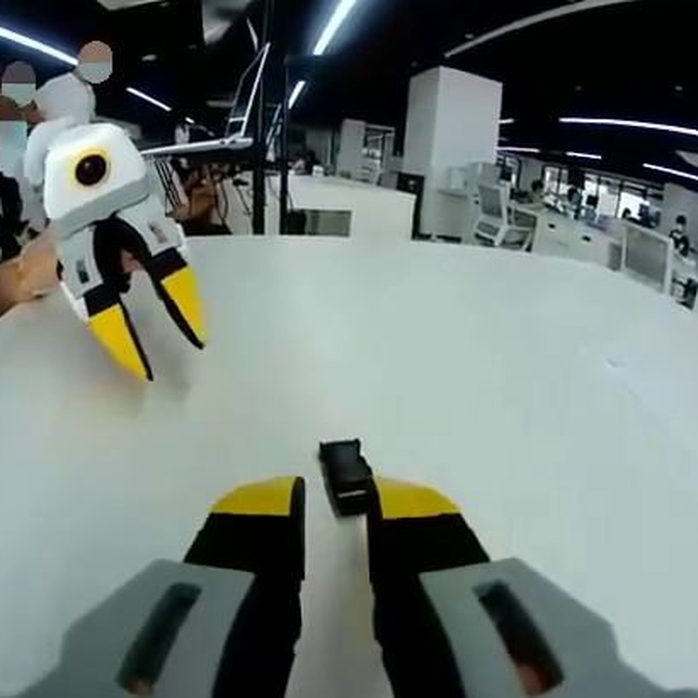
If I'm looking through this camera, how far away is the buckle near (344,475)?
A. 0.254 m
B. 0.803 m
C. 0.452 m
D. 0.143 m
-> D. 0.143 m
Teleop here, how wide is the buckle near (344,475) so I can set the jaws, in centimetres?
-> 2.1 cm.
